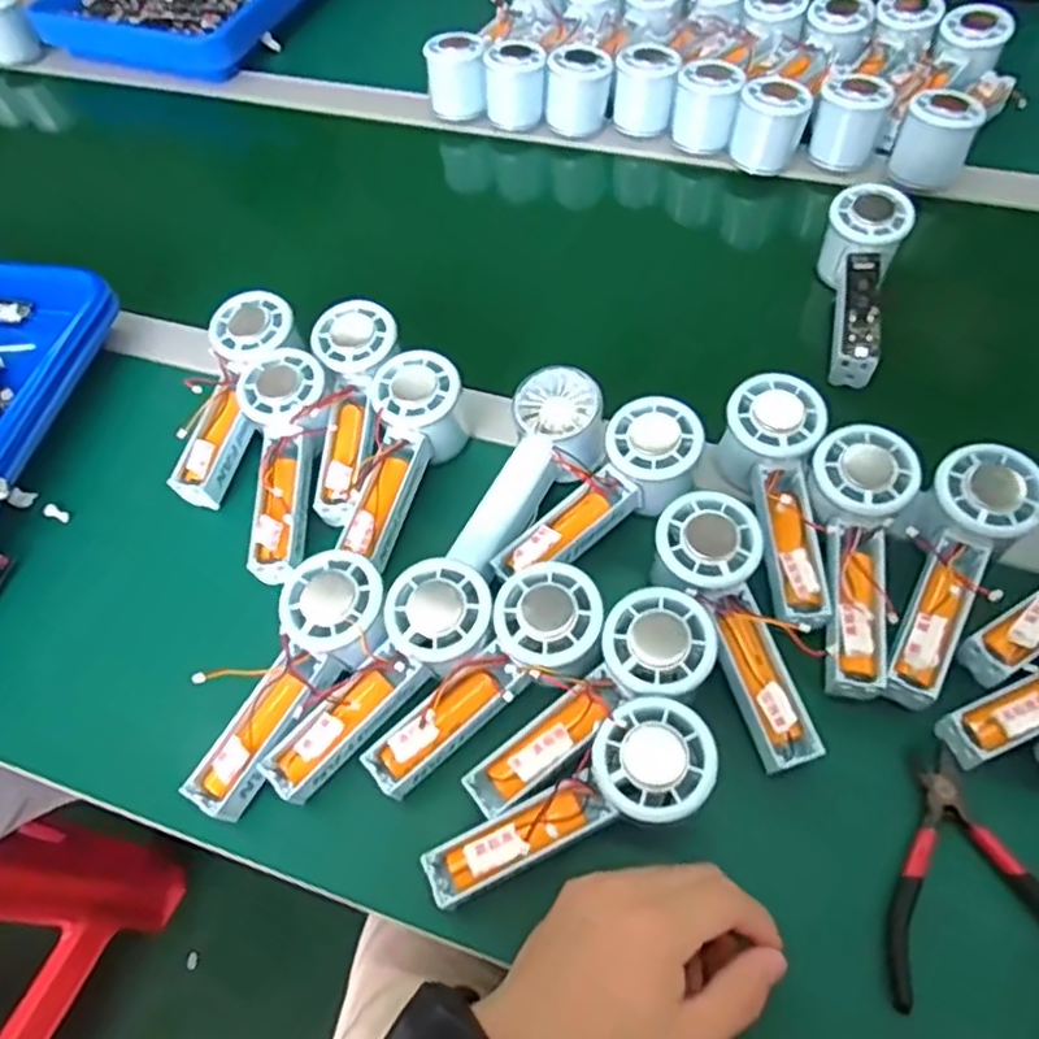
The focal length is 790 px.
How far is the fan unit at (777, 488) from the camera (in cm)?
47.6
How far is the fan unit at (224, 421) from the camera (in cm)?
53.4
